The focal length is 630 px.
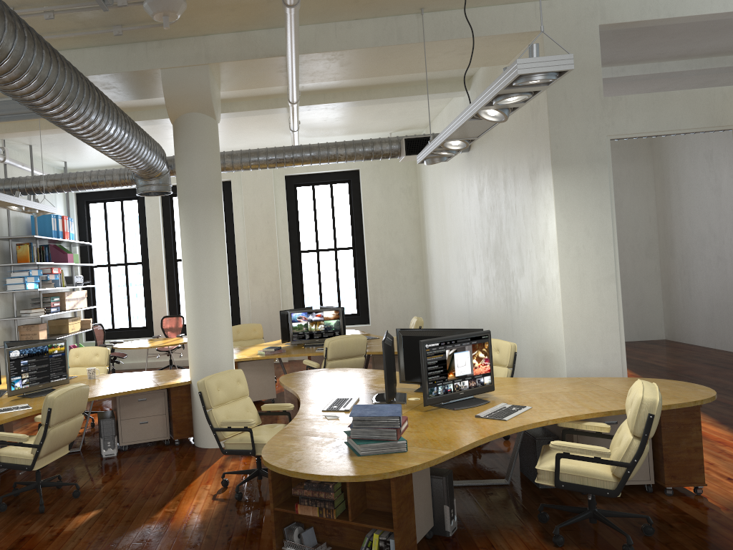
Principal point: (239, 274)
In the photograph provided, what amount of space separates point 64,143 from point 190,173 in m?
5.16

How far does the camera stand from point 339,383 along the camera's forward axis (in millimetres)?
6339

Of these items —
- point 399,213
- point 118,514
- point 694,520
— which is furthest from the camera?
point 399,213

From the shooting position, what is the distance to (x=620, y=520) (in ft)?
14.5

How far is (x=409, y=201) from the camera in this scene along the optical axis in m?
13.3

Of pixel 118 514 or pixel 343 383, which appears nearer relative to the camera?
pixel 118 514

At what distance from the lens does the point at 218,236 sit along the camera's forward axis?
7.09 meters

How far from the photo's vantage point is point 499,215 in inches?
320

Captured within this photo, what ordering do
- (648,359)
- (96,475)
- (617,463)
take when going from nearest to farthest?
(617,463), (96,475), (648,359)

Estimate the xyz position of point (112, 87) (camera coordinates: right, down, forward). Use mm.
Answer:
(-1463, -2153, 7275)

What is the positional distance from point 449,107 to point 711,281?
5.83 metres

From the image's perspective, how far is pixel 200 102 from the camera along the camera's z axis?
6.89 meters

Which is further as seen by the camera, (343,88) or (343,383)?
(343,88)

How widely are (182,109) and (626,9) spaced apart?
4597 millimetres

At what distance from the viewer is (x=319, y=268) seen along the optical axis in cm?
1379

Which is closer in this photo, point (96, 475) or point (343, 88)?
point (96, 475)

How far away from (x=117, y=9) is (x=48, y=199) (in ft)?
25.2

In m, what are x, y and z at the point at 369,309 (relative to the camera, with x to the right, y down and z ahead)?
(2.75, 0.74, 13.51)

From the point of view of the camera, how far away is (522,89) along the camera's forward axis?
3821mm

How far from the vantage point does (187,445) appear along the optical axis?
23.6 feet

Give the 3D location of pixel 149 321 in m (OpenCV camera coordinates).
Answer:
(-1.98, 1.02, 14.01)

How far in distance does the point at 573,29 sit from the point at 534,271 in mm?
2513

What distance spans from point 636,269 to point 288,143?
7507mm
